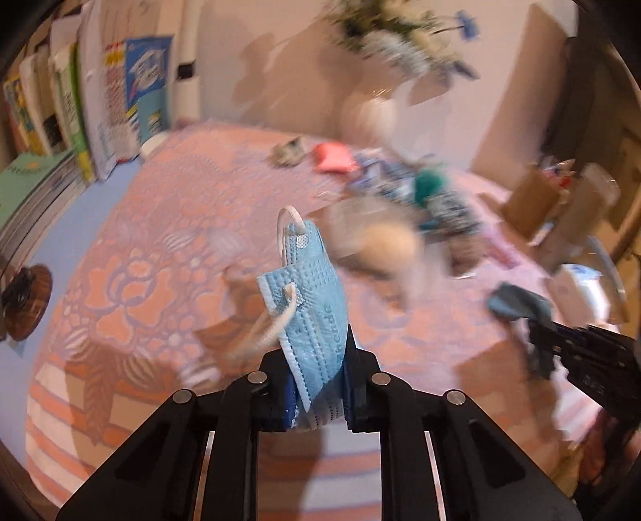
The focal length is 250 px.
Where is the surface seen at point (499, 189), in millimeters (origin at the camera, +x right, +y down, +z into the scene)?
(420, -180, 433)

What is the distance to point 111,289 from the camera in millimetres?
135

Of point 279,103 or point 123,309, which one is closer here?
point 123,309

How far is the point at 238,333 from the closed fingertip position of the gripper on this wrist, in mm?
51

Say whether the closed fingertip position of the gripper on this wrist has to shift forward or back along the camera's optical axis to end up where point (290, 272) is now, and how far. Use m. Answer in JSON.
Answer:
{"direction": "back", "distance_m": 0.039}

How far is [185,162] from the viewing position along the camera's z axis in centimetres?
25.2

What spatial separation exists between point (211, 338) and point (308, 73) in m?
0.434

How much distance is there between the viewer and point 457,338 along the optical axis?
168 mm

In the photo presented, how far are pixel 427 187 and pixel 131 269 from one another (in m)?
0.280

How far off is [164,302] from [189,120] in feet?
1.110

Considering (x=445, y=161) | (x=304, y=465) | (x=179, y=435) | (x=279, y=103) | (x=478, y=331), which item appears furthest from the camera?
(x=445, y=161)

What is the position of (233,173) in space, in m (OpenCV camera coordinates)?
(-0.096, -0.108, 0.257)

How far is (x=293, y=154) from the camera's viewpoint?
284mm

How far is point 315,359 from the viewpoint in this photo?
0.086m

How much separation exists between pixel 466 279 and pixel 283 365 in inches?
8.30

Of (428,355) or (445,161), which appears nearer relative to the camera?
(428,355)

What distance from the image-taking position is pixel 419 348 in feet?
0.522

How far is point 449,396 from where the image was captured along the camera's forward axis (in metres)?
0.062

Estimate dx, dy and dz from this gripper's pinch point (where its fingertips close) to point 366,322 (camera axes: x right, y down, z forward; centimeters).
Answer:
(3.5, 0.3, 3.7)

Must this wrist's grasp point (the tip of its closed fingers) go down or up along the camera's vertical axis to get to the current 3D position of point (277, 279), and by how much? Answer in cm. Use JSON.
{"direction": "up", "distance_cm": 3.0}

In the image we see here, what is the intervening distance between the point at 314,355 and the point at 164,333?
0.346 feet

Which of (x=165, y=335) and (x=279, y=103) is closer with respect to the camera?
(x=165, y=335)

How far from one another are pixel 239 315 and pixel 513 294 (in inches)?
10.16

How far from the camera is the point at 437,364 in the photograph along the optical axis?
0.151 meters

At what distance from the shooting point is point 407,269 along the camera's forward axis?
0.176 m

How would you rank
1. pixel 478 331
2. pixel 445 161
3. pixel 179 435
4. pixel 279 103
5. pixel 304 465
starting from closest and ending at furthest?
pixel 179 435
pixel 304 465
pixel 478 331
pixel 279 103
pixel 445 161

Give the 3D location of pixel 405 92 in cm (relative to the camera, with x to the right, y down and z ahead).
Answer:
(16.7, -33.1, 35.7)
